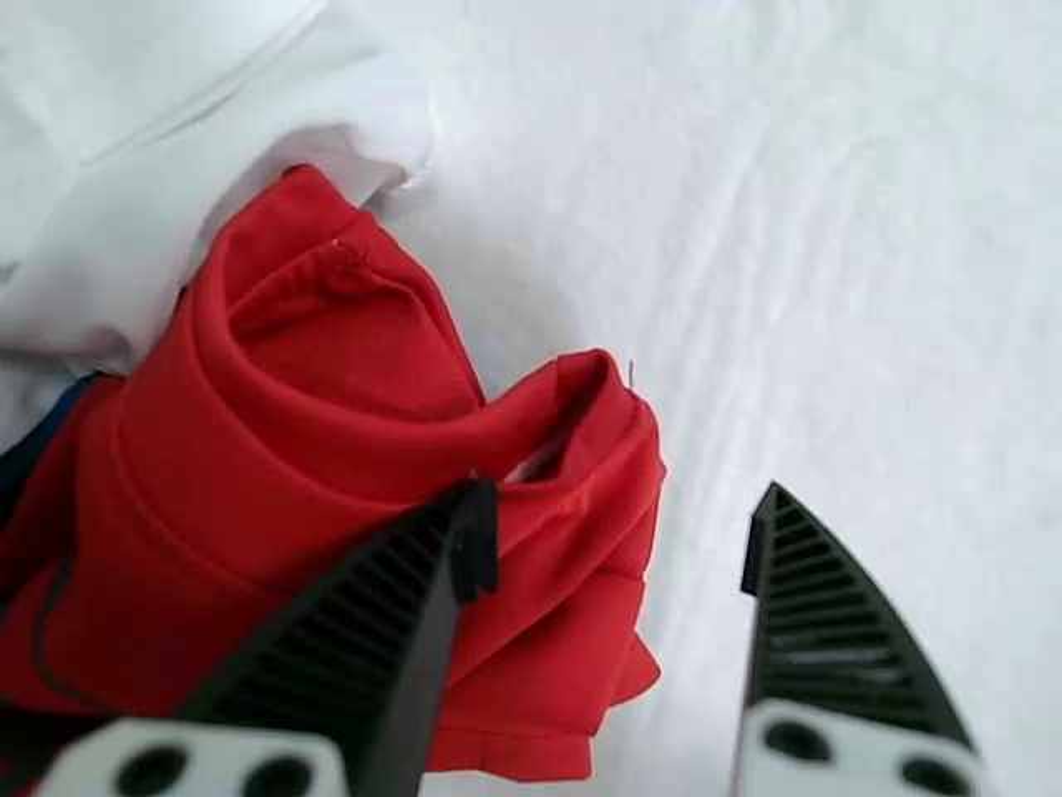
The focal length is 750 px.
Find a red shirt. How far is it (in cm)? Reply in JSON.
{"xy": [331, 482], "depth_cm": 11.4}
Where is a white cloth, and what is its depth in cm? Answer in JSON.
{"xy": [166, 135], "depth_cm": 12.9}
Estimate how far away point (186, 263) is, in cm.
11.9
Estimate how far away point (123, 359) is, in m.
0.141
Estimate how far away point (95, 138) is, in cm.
12.9
